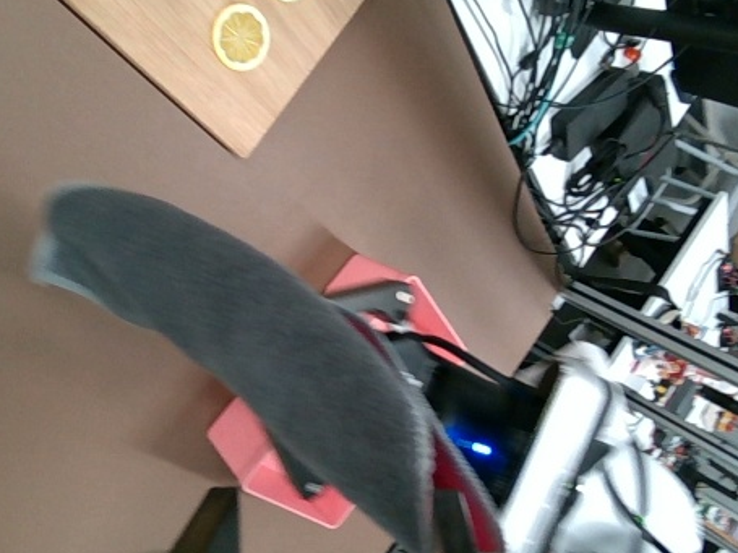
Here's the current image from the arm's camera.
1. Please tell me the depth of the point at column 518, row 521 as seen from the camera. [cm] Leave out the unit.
26.7
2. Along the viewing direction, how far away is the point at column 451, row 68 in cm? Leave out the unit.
82.2
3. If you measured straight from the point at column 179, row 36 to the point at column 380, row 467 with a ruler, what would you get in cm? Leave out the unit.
49.3
